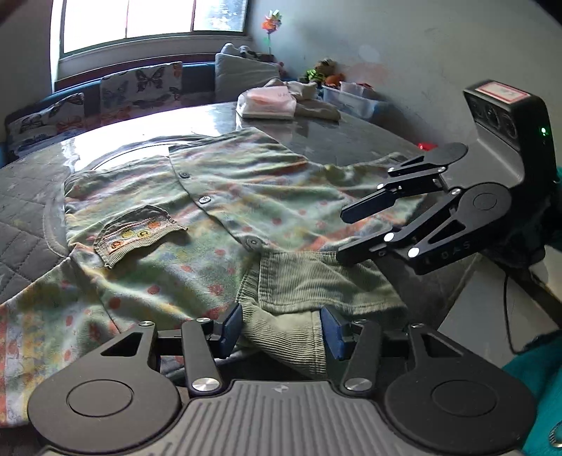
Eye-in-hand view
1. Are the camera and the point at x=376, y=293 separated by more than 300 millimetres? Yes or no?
No.
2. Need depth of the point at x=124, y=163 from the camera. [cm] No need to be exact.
Close to 33 centimetres.
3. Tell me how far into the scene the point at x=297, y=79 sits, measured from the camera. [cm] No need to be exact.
It's about 209 centimetres away.
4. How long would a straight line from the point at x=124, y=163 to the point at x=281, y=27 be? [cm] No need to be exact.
I'd say 266 centimetres.
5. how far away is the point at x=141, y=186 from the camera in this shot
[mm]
Estimated at 295 millimetres.
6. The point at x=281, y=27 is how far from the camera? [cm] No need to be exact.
That's 195 centimetres.
